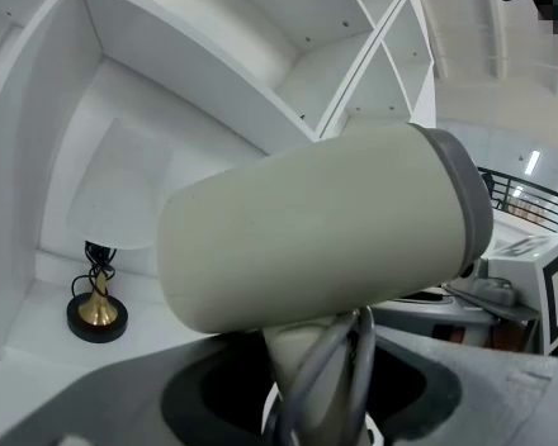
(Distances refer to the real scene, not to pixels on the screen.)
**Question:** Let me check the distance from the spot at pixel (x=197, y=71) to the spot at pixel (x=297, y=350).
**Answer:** I'd say 34.3 centimetres.

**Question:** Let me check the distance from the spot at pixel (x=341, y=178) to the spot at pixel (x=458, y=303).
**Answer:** I'd say 12.5 centimetres.

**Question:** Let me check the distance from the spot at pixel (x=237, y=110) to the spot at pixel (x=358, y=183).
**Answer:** I'd say 33.5 centimetres.

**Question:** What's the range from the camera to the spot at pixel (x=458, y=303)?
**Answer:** Roughly 9.0 centimetres.

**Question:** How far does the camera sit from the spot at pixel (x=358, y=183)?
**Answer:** 6.6 centimetres from the camera.

